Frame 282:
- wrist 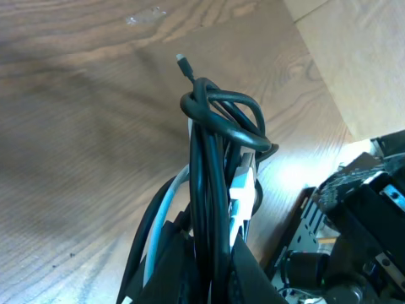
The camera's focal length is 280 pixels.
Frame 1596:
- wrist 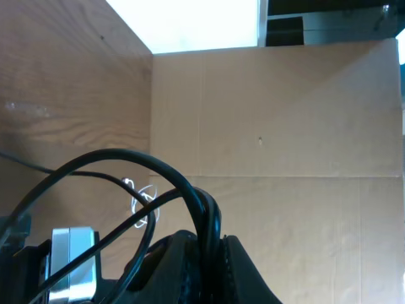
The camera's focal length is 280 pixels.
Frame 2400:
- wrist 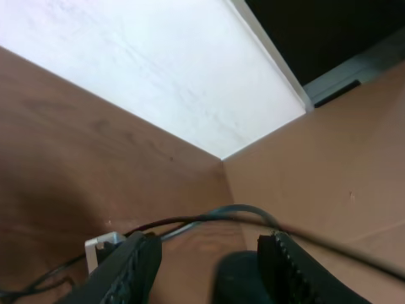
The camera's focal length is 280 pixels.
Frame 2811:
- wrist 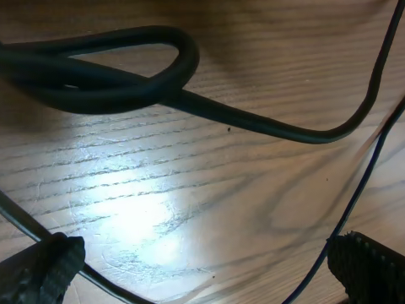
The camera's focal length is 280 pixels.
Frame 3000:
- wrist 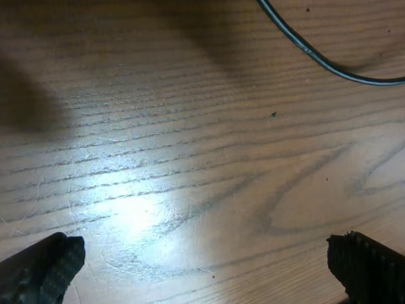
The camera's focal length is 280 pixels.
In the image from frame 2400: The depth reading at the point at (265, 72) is 70.5 cm.
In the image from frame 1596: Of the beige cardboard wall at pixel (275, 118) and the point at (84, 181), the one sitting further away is the beige cardboard wall at pixel (275, 118).
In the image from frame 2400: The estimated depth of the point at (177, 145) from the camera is 84.7 cm.
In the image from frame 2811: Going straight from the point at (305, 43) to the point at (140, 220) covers 14.2 cm.
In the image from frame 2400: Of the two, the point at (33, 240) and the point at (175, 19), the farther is the point at (175, 19).
